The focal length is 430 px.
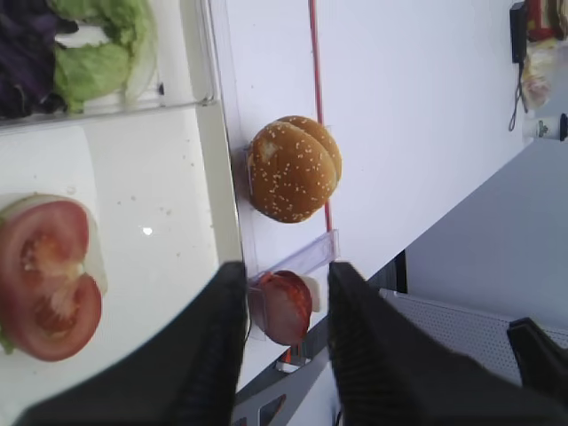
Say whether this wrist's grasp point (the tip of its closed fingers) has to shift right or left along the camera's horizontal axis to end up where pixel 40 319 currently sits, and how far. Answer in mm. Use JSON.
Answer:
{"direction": "left", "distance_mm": 140}

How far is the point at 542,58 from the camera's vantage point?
1426 mm

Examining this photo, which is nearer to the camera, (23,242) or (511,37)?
(23,242)

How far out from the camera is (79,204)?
27.2 centimetres

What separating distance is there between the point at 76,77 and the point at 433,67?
677 millimetres

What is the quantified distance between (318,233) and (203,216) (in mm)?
191

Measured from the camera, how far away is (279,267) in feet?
1.548

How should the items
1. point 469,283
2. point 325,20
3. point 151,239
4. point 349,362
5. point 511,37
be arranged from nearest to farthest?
1. point 349,362
2. point 151,239
3. point 325,20
4. point 511,37
5. point 469,283

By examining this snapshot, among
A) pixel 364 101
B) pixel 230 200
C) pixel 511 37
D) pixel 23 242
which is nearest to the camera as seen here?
pixel 23 242

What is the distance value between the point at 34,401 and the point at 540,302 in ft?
6.908

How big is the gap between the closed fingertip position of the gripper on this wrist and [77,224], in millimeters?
196

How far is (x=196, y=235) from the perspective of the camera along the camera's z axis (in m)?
0.382

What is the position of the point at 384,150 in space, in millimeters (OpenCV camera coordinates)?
(151, -63, 662)

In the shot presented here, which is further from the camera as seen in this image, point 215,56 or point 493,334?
point 493,334

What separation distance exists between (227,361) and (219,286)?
0.055 ft

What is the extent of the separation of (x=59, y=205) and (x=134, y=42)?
12.2 centimetres

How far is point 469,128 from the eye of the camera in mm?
996

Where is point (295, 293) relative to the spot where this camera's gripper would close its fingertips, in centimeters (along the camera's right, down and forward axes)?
(0.9, 6.4, 27.6)

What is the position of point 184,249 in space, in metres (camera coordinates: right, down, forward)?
(-0.086, 0.049, 0.372)

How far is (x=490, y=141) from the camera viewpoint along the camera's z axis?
3.752ft

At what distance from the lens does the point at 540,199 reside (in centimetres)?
186.6

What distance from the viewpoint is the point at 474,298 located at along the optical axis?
2.101 meters

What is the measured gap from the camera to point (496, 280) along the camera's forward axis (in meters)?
2.022

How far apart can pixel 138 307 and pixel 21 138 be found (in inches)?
5.92

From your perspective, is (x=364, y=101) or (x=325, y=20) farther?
(x=364, y=101)

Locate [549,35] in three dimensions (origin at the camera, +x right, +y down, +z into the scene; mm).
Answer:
(854, -507, 1414)

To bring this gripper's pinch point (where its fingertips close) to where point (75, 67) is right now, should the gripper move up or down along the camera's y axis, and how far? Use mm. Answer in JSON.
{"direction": "up", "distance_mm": 103}
